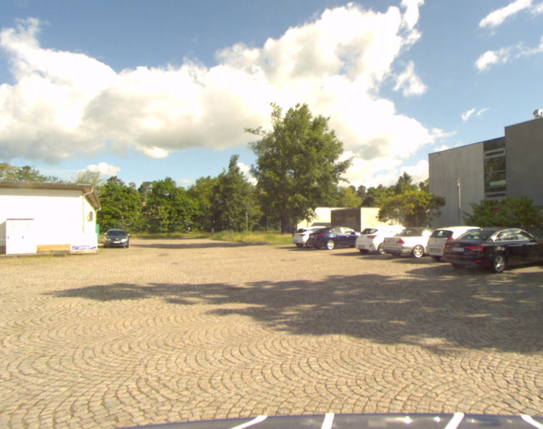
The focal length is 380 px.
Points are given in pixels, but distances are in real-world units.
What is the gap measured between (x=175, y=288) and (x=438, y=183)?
2766 centimetres

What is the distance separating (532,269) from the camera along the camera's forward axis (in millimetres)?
12049

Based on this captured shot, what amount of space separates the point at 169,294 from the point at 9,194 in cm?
1814

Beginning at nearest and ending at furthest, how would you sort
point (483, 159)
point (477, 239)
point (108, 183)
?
point (477, 239), point (483, 159), point (108, 183)

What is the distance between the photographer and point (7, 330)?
25.1 ft

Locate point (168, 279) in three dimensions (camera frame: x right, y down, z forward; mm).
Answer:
(-3470, 2333, 14302)

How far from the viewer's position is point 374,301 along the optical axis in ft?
29.3

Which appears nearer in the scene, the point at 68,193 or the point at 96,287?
the point at 96,287

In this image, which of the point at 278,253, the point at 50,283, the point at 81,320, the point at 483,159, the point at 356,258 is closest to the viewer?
the point at 81,320

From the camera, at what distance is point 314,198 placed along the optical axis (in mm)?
30814

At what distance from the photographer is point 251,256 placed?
71.7 ft

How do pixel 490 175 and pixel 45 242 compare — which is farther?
pixel 490 175

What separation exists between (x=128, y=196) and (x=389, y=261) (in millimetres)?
66407

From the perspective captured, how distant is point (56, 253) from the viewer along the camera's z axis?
83.0 ft

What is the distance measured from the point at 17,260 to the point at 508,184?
102 ft

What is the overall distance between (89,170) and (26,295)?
6672 centimetres

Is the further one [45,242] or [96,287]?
[45,242]

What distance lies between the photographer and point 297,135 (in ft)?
99.6

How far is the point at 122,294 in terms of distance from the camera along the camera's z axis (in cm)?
1138

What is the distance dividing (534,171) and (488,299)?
2137 centimetres

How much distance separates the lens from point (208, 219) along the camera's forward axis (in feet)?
254

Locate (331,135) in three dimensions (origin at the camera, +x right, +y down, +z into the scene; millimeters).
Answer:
(4945, -6121, 29536)

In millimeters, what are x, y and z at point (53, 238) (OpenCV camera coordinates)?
(-12685, 1492, 25264)
